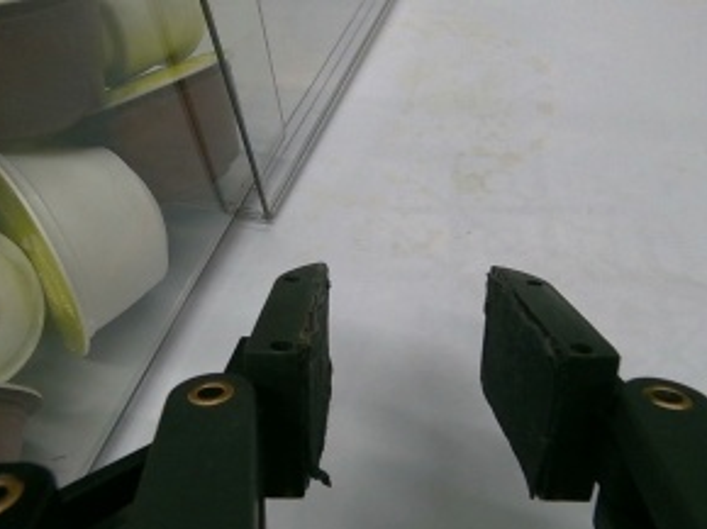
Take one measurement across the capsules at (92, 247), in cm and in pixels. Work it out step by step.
True span ≈ 4.0 cm
Edges: (21, 153), (133, 301)
Apparent span = √((133 - 21)² + (301 - 153)²) = 186 px
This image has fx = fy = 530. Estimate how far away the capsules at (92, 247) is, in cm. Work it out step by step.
Distance from the camera = focal length · true span / apparent span = 530 · 4.0 / 186 = 11.4 cm
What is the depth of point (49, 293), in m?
0.117
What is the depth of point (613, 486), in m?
0.070
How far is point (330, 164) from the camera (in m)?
0.186
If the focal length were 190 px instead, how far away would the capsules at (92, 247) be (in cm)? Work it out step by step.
Distance from the camera = focal length · true span / apparent span = 190 · 4.0 / 186 = 4.1 cm
